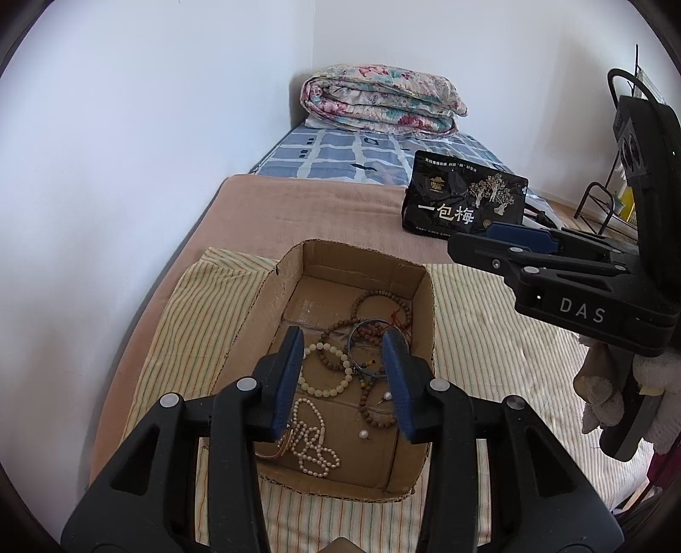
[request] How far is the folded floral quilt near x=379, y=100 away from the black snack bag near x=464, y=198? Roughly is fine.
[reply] 80 centimetres
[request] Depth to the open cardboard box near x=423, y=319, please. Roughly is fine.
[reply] 28 centimetres
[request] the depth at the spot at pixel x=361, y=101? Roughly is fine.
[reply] 96 centimetres
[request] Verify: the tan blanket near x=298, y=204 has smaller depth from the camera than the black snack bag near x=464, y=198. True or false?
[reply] False
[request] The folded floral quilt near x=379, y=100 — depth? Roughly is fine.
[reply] 95 centimetres
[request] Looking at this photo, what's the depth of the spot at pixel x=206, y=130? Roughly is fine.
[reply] 42 centimetres
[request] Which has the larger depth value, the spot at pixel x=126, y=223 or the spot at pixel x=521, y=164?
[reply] The spot at pixel x=521, y=164
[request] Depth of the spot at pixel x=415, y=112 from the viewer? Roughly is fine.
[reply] 98 centimetres
